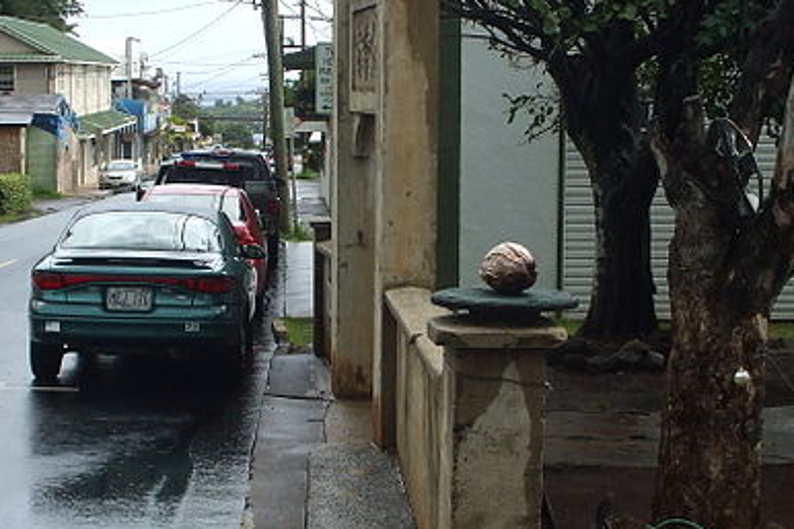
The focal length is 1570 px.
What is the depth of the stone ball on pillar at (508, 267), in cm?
566.8
